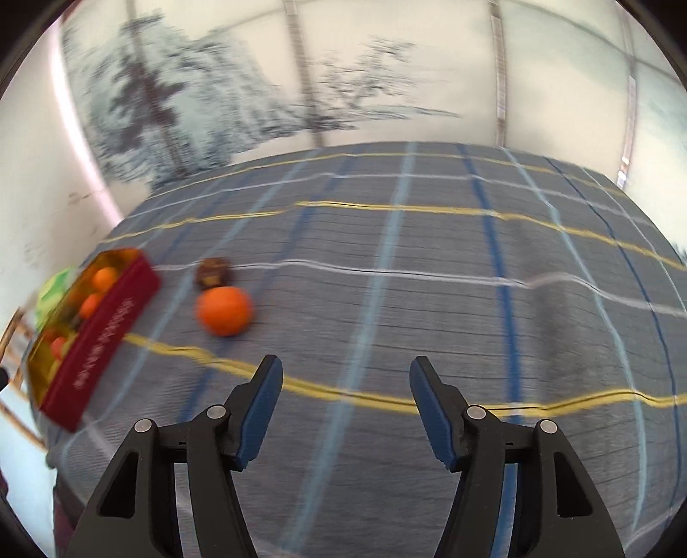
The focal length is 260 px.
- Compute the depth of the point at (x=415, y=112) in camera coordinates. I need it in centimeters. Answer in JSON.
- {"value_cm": 53.4}
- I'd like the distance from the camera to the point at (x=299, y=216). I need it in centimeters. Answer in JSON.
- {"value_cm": 31.6}
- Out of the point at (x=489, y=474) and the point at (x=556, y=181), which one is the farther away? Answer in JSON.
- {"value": "point at (x=556, y=181)"}
